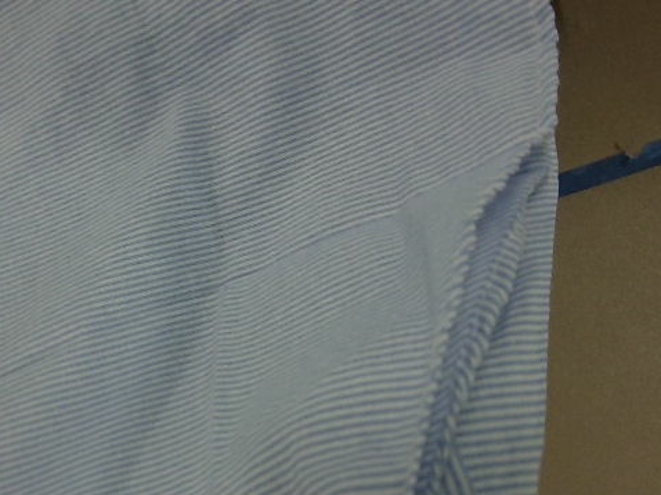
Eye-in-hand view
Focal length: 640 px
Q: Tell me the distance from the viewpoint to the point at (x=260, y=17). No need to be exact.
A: 0.22 m
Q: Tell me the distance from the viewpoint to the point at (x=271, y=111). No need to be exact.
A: 0.22 m
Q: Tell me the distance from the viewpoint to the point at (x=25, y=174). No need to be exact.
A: 0.24 m
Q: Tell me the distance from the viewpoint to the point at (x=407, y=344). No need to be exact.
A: 0.16 m
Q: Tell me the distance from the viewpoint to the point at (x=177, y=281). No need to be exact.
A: 0.22 m
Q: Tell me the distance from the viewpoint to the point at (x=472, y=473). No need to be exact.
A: 0.16 m
